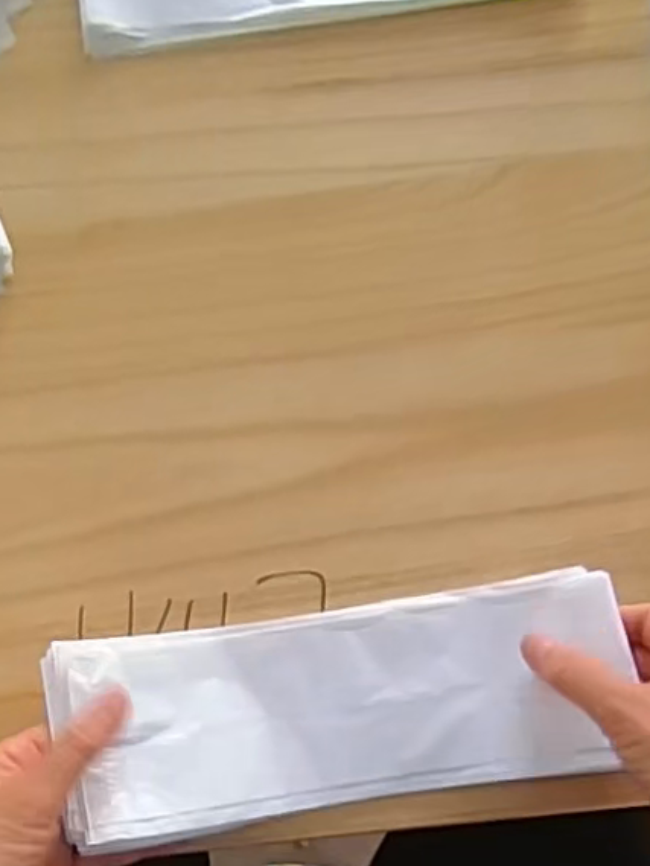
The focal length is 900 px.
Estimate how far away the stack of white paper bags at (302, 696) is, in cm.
39.5
